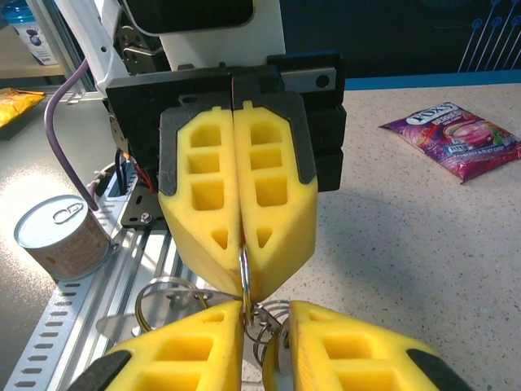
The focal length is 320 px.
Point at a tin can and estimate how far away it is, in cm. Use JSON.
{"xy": [60, 232], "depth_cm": 32.1}
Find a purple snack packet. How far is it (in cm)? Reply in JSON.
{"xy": [460, 140], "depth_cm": 45.1}
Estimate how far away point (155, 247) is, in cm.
38.4
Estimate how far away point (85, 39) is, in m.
0.312
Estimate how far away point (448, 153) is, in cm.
44.3
